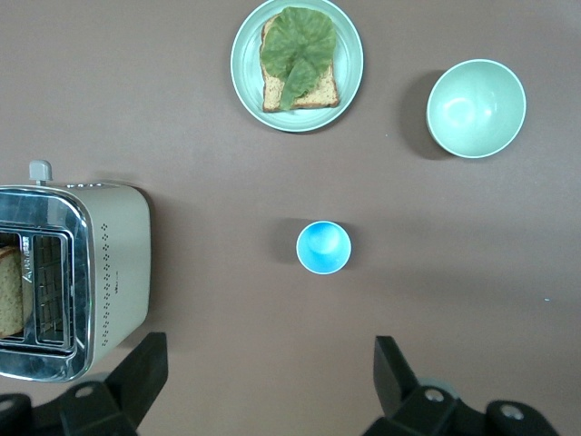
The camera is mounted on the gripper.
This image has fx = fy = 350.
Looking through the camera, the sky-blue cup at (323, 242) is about 22.6 inches away.
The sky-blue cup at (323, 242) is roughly 3.3 inches across.
